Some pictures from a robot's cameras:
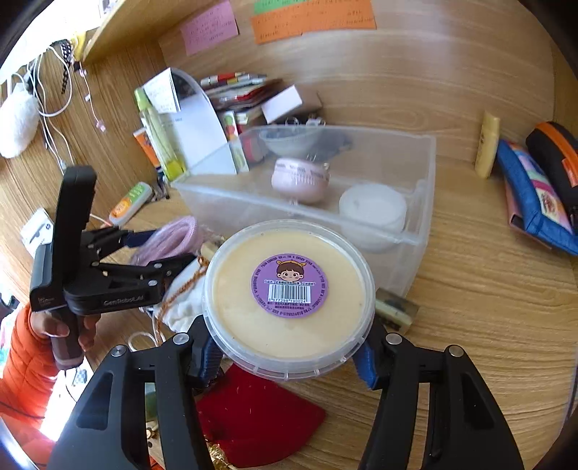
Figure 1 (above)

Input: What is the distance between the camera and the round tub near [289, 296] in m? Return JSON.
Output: {"estimate_m": 0.079}
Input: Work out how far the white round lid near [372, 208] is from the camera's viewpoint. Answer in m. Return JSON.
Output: {"estimate_m": 0.185}
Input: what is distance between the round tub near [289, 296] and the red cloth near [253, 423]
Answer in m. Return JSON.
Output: {"estimate_m": 0.103}
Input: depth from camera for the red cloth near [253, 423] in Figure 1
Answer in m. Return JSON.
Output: {"estimate_m": 0.107}
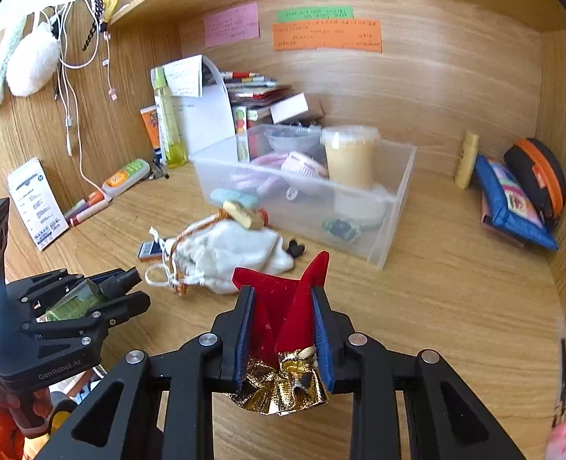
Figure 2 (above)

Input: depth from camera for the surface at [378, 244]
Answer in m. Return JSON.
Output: {"estimate_m": 0.206}
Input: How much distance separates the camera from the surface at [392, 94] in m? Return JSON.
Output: {"estimate_m": 0.349}
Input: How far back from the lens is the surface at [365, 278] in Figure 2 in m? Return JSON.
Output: {"estimate_m": 0.211}
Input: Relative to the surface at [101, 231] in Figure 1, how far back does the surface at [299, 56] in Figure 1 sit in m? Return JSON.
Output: {"estimate_m": 0.082}
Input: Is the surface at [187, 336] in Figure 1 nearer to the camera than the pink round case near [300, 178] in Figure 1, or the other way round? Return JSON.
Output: {"estimate": "surface at [187, 336] in Figure 1"}
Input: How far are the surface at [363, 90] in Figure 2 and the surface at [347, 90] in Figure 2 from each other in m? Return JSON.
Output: {"estimate_m": 0.031}
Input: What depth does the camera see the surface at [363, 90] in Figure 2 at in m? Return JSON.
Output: {"estimate_m": 0.368}
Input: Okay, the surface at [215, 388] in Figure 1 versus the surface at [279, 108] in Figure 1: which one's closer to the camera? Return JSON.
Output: {"estimate": "surface at [215, 388] in Figure 1"}
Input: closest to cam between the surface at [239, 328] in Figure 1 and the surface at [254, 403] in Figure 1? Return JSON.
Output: {"estimate": "surface at [239, 328] in Figure 1"}
